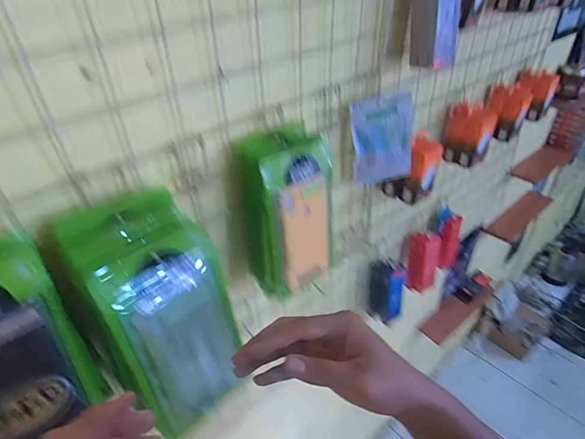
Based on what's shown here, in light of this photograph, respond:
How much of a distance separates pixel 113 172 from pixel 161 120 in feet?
0.241

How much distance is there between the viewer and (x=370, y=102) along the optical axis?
0.606 meters

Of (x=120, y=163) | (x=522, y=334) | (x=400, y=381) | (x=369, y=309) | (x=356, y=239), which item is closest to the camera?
(x=400, y=381)

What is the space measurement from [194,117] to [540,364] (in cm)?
202.9

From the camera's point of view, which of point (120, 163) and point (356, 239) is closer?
point (120, 163)

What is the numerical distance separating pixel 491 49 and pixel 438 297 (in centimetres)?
84.2

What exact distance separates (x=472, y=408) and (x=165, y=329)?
1.772m

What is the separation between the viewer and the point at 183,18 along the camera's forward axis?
0.385m

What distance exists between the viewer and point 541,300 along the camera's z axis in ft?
6.838

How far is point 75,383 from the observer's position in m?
0.354

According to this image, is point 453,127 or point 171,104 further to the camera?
point 453,127

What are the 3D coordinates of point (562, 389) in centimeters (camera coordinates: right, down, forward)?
(119.4, 75.0, 172.9)

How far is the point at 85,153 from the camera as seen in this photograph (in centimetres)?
37.3

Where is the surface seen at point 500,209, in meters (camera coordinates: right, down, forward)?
(0.755, -0.036, 1.417)

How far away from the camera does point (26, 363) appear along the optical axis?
32.5 centimetres

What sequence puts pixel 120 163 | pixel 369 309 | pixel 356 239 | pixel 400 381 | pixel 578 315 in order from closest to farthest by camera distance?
pixel 400 381, pixel 120 163, pixel 356 239, pixel 369 309, pixel 578 315

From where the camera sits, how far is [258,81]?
468 mm

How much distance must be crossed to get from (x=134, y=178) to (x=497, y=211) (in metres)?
1.359

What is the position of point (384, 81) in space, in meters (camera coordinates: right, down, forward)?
(0.155, -0.232, 0.659)

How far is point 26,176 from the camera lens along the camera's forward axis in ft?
1.187

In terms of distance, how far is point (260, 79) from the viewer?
0.468 meters

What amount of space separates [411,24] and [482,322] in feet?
5.578
